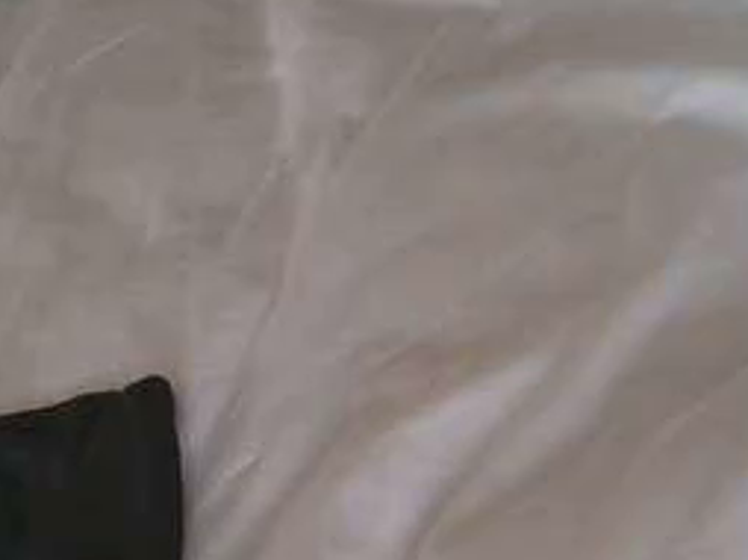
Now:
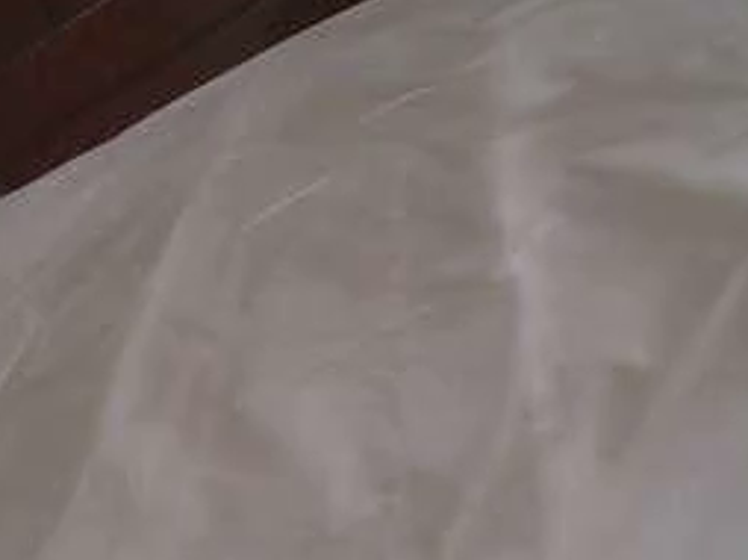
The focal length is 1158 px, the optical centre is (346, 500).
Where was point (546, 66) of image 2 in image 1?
out of view
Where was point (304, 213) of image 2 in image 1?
[116, 58]
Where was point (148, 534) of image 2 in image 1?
[9, 281]
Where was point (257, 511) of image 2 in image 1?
[94, 250]
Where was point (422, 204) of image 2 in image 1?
[212, 40]
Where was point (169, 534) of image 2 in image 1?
[25, 277]
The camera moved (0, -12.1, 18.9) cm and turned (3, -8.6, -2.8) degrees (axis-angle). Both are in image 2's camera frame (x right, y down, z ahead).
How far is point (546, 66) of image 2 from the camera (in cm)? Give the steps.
In image 1: out of view, so can't triangulate
Depth ~ 72.8 cm
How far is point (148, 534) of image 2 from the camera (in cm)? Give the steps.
In image 1: (9, 281)
Lens distortion: small
Without the rotation = (9, 281) rotated by (-3, 8.6, 2.8) degrees = (202, 338)
Shift in y = 338 - 534 = -196 px
Pixels from centre = 338 - 500 = -162 px
Depth = (focal length * move down - pixels from centre * move ahead) / shift = (1158 * (-12.1) - (-162) * 18.9) / (-196) = (-14011.8 - (-3061.8)) / (-196) = -10950 / (-196) = 55.9 cm
